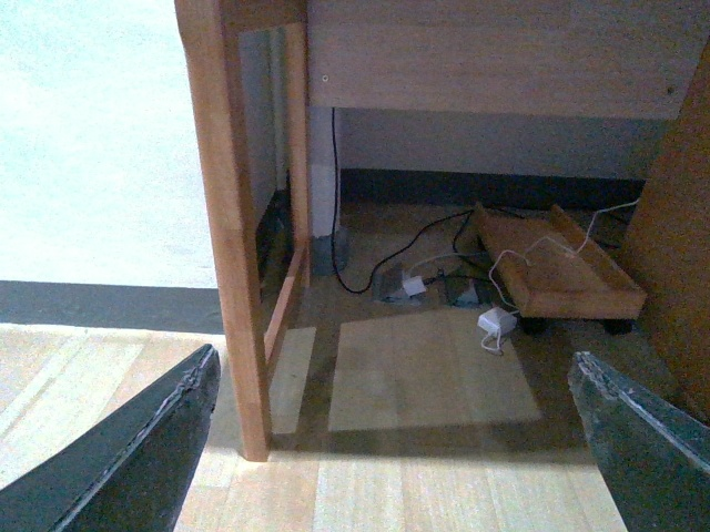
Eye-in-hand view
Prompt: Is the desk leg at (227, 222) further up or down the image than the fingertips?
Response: up

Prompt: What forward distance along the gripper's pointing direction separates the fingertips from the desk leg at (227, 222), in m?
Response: 0.330

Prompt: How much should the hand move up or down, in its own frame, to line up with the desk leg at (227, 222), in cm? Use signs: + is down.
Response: +10.8

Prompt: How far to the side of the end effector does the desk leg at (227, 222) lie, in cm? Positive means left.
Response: +13.4

